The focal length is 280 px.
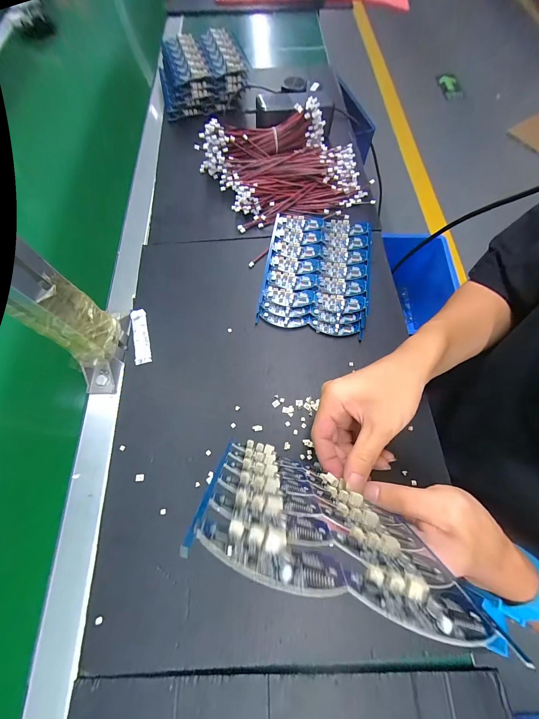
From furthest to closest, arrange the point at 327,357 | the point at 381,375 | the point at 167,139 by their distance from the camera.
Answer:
the point at 167,139 → the point at 327,357 → the point at 381,375

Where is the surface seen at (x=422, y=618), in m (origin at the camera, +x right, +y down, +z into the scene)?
(0.060, 0.101, 0.108)

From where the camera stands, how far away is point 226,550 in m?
0.11

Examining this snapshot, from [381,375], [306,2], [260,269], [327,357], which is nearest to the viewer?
[381,375]

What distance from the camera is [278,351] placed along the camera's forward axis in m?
0.35

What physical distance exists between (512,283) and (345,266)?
177mm

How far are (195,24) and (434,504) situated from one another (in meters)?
1.12

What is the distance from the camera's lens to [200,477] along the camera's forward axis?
29.6cm

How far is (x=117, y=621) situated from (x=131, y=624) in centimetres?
1.4

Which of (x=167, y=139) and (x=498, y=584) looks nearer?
(x=498, y=584)

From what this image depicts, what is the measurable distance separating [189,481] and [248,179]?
0.45 metres

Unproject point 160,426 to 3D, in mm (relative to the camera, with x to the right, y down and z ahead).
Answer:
(-125, 76, 315)

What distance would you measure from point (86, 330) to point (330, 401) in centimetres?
25.1

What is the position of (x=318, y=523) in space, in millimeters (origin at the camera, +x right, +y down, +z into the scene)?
(26, 89, 150)

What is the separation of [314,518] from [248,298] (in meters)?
0.29

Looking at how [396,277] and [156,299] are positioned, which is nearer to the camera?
[156,299]

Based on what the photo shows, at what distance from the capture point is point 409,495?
0.20 meters

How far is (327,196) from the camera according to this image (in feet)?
1.43

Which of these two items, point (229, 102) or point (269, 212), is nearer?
point (269, 212)

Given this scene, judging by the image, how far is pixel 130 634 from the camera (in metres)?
0.24

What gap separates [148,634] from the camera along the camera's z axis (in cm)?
24.5

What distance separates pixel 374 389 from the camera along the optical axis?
0.22 metres

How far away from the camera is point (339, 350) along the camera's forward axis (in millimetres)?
351
